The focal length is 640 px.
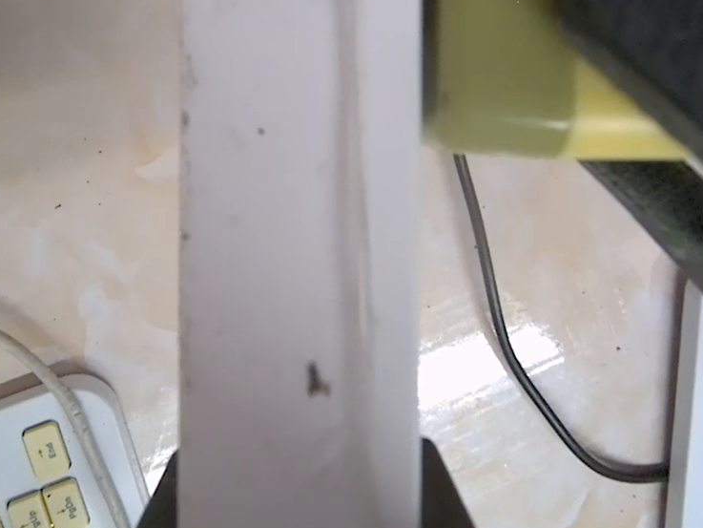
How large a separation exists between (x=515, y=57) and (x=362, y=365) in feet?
0.108

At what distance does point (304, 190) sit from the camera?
6.3cm

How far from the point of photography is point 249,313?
2.54 inches

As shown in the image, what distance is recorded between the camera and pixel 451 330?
211 millimetres

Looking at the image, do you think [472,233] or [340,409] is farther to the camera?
[472,233]

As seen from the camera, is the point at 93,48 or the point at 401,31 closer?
the point at 401,31

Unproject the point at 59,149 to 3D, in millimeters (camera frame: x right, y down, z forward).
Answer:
(-76, -28, 158)

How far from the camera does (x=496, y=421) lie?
0.740ft

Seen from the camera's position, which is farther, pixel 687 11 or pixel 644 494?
pixel 644 494

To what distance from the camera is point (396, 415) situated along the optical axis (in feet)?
0.226

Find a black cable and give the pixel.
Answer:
[506, 347]

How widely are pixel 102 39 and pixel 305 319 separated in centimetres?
12.1

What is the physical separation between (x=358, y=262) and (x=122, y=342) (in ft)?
0.433

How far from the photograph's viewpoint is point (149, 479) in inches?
7.59

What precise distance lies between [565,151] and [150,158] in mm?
125

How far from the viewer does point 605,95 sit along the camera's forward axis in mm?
66

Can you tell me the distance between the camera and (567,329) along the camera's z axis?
0.737ft

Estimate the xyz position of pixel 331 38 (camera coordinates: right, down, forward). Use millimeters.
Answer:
(-2, -21, 60)
